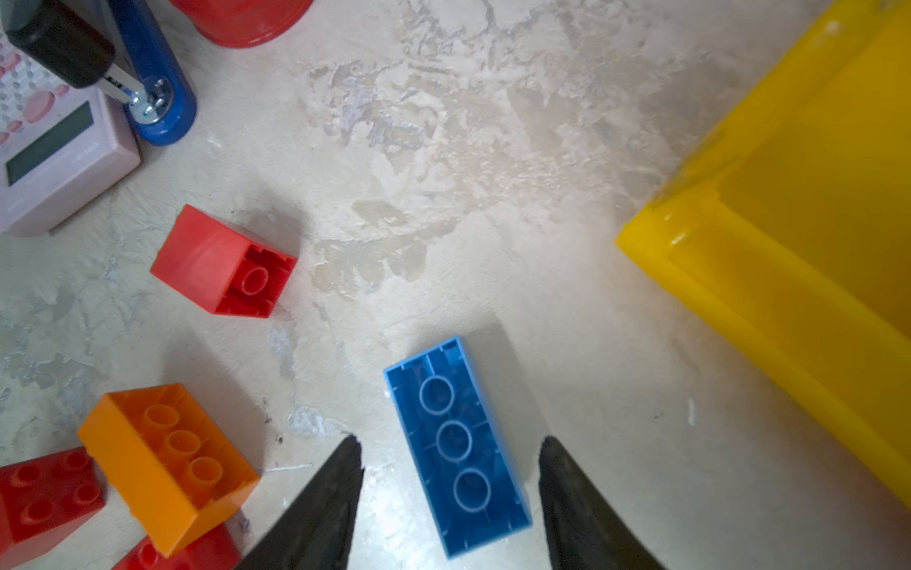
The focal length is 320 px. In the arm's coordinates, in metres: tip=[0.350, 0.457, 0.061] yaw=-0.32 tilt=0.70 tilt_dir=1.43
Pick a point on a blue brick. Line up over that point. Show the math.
Blue brick: pixel (456, 443)
Where the gripper would land: (462, 441)
Offset right in the picture ≈ -0.003 m
Offset up in the picture ≈ -0.001 m
Picture right, in the arm's axes = (cos(yaw), sin(yaw)) = (cos(-0.32), sin(-0.32)) = (0.949, -0.315)
Picture up, in the arm's axes = (-sin(yaw), cos(yaw)) = (0.315, 0.949)
Move = offset right × picture right + offset up × picture up = -0.003 × (0.949, -0.315) + (-0.001) × (0.315, 0.949) = (-0.003, 0.000) m
Target = tip + move = (0.350, 0.457) + (-0.003, 0.000) = (0.347, 0.457) m
Length of the move = √((-0.003)² + 0.000²) = 0.003 m
Already lined up (within 0.02 m)? 0.003 < 0.02, so yes
